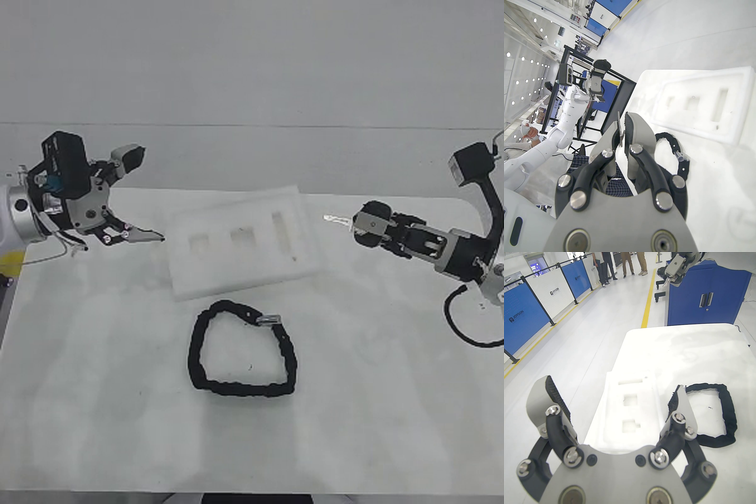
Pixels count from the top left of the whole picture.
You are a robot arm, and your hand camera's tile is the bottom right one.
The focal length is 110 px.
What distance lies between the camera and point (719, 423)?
0.347m

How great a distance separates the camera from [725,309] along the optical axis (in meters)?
1.069

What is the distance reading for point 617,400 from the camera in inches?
16.31

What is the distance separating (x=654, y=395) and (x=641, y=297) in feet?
10.538

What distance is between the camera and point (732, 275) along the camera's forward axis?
2.831ft

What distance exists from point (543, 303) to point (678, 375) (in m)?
3.739

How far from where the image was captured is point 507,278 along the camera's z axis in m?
2.569

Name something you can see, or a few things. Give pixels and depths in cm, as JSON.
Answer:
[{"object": "tray", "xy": [629, 405], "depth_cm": 40.2}]

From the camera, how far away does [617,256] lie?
5.279m

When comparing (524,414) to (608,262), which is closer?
(524,414)

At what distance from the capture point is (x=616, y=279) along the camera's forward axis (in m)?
4.831

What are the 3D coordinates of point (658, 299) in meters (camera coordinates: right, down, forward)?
(0.602, -1.668, 2.463)

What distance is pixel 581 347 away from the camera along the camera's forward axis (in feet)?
6.393

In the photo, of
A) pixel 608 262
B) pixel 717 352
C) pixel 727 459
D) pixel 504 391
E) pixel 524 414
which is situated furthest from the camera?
pixel 608 262

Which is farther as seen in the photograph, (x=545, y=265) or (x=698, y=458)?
(x=545, y=265)

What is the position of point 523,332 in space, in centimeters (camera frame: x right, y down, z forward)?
(-235.7, -100.8, 220.6)

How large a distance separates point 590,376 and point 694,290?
1.378 m

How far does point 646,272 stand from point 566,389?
5.131 m
